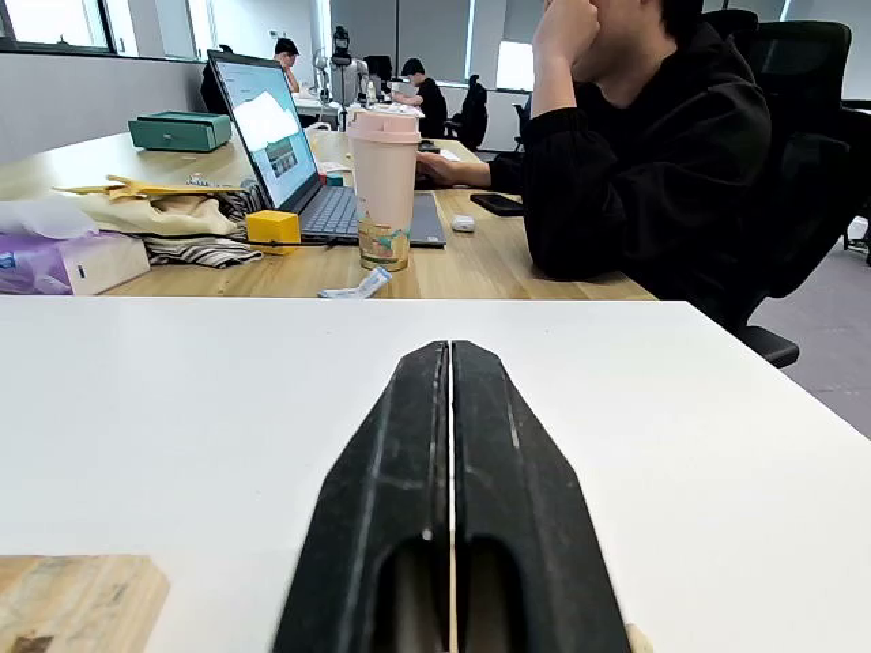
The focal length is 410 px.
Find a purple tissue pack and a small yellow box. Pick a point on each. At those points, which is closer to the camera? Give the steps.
Purple tissue pack: pixel (89, 264), depth ≈ 42.2 cm
Small yellow box: pixel (267, 225), depth ≈ 57.5 cm
Depths: 42.2 < 57.5
Closer to the camera: purple tissue pack
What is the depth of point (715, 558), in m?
0.22
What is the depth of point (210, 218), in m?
0.54
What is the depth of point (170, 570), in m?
0.20
